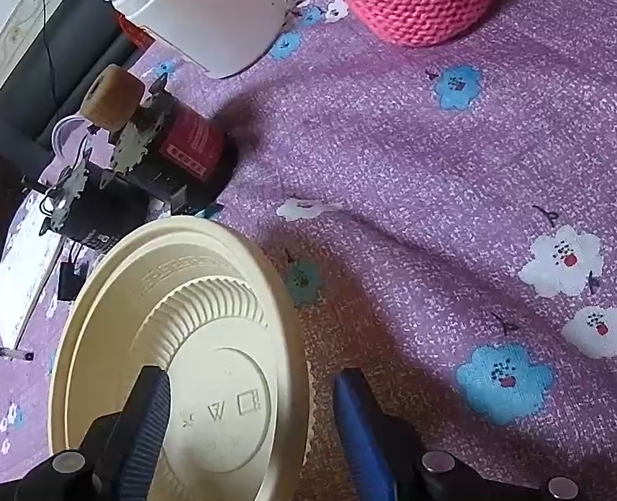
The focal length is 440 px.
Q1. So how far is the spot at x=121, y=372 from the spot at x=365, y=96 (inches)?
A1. 6.9in

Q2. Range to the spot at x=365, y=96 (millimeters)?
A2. 202mm

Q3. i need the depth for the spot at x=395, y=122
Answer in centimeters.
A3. 18.5cm

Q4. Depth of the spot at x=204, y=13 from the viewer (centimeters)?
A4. 24.5cm

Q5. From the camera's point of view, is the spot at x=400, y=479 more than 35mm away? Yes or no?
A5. Yes

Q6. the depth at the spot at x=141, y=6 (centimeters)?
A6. 23.1cm

